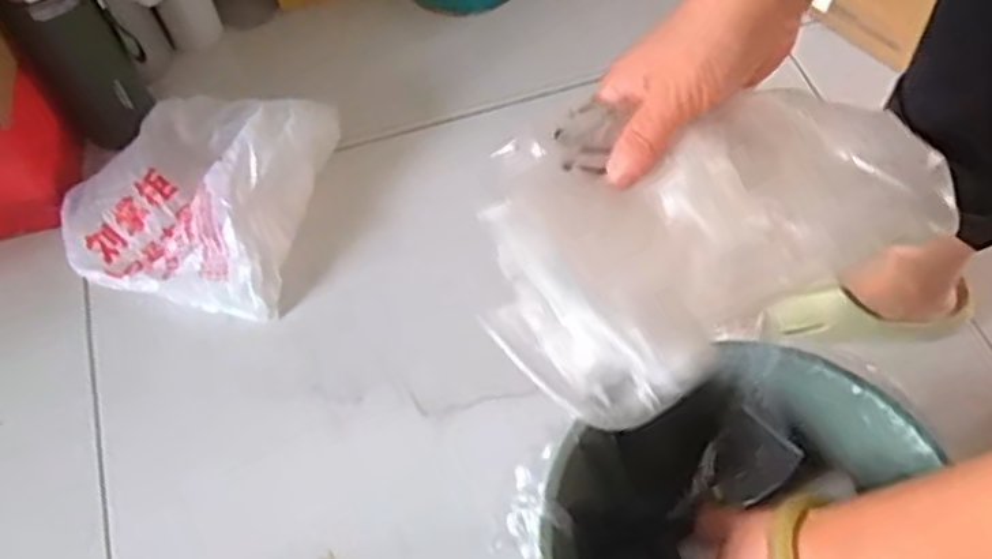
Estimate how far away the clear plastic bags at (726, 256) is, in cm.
37.4
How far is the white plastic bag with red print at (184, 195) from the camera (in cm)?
80.3
